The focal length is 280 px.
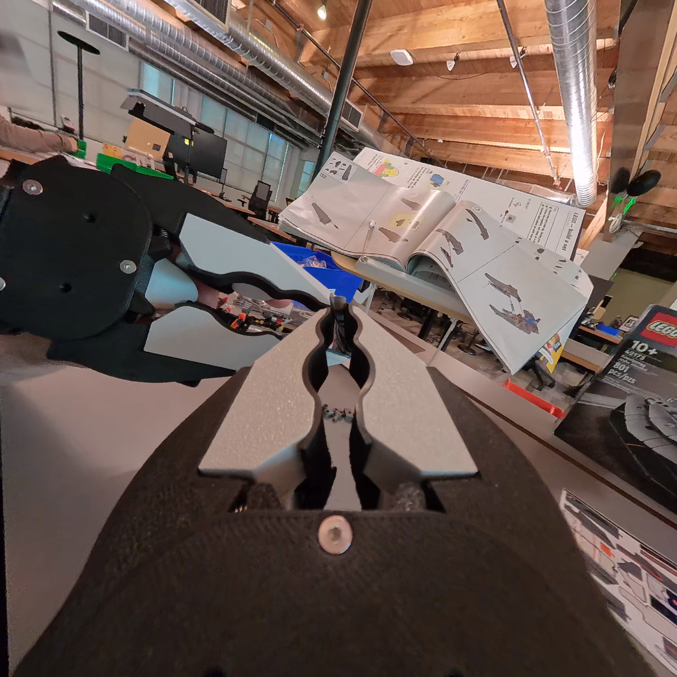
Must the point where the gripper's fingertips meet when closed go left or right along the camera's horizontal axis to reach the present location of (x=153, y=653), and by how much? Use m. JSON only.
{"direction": "left", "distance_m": 0.025}

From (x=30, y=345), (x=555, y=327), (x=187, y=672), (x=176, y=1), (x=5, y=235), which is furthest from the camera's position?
(x=176, y=1)

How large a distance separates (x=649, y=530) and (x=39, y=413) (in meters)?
0.682

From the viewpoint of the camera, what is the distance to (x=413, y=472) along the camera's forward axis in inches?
2.51

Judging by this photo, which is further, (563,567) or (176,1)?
(176,1)

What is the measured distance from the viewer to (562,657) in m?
0.038

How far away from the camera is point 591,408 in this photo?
0.481m

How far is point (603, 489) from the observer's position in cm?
41.2

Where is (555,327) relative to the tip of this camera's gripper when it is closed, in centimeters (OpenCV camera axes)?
(30.5, 0.0, 24.8)

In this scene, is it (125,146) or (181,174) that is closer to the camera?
(125,146)

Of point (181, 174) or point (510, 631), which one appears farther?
point (181, 174)

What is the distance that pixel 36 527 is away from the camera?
0.568 feet

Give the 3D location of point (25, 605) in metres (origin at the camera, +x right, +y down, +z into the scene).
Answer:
(-0.160, 0.136, 0.145)

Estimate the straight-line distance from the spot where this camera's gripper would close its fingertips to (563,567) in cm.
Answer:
12.3

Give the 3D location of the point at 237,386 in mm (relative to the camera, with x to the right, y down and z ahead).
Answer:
(-30, 15, 85)

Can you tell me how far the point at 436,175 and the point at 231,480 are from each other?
2.103 ft

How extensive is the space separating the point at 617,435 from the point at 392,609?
61.9cm

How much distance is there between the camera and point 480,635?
39 millimetres

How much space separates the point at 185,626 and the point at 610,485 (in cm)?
60.9

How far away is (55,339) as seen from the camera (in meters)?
0.114

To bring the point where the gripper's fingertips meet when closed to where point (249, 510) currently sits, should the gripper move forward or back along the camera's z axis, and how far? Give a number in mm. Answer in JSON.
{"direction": "back", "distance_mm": 100}

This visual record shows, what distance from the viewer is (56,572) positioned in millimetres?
159

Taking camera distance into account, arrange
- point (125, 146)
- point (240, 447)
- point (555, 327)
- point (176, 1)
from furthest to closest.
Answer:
point (176, 1) → point (125, 146) → point (555, 327) → point (240, 447)

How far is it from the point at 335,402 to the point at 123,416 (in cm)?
23.5

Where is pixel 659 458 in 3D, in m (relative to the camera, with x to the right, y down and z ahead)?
(0.480, 0.179, 0.424)

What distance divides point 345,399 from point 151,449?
23.5 cm

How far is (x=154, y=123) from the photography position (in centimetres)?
152.8
